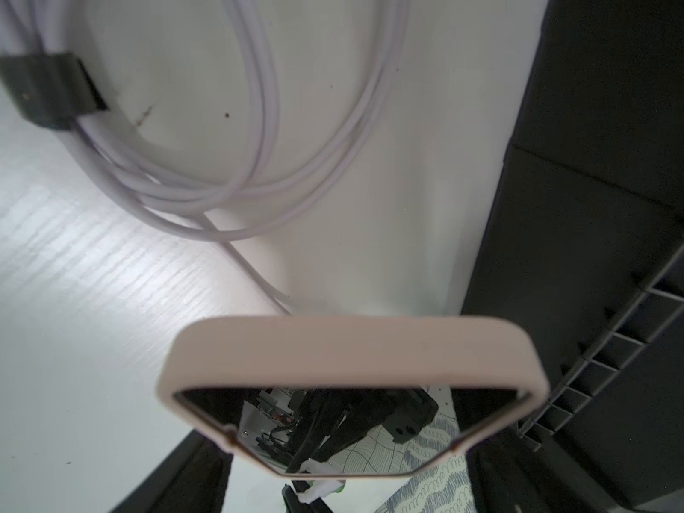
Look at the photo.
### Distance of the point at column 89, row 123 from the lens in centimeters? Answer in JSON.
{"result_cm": 7.9}

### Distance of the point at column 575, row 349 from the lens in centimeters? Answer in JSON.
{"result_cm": 17.3}

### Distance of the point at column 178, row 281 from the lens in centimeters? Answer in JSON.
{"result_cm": 12.7}

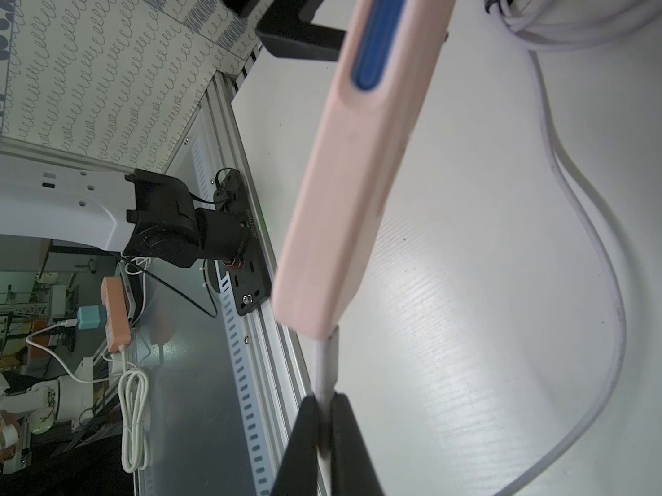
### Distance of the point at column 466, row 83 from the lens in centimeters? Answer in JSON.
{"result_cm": 23.9}

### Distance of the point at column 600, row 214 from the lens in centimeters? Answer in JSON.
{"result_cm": 18.2}

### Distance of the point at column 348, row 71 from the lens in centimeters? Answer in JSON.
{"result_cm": 5.7}

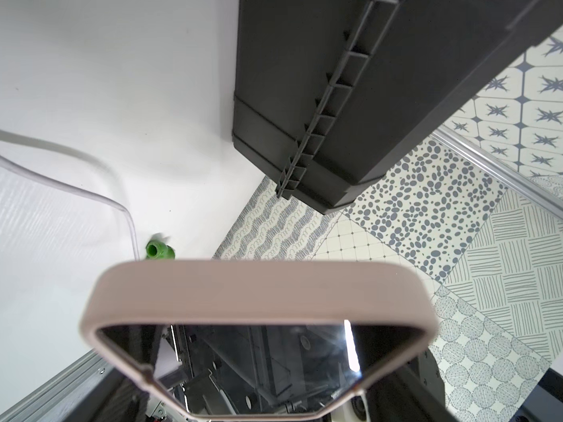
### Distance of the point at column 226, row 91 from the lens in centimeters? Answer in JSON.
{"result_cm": 26.8}

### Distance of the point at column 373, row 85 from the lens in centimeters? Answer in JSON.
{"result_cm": 18.7}

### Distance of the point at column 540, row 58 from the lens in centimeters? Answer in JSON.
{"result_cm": 46.8}

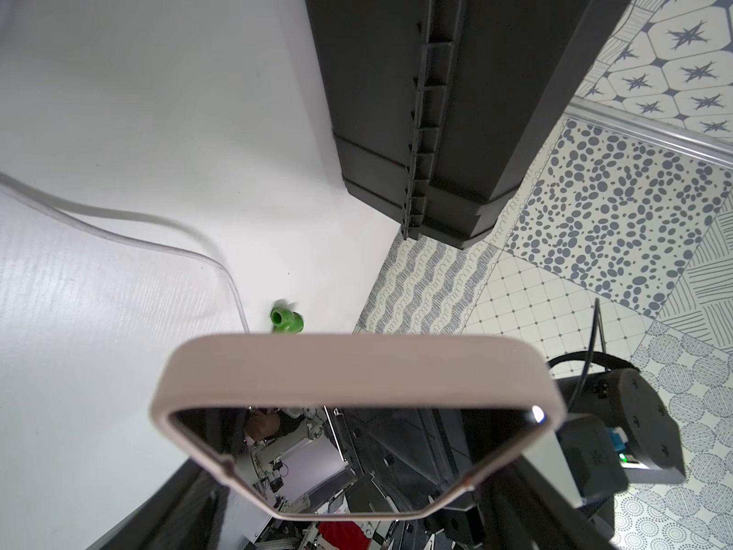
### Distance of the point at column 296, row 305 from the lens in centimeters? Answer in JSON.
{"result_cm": 40.8}

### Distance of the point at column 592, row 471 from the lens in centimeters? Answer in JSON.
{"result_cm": 15.8}

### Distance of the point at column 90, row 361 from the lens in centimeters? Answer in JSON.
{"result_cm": 17.7}

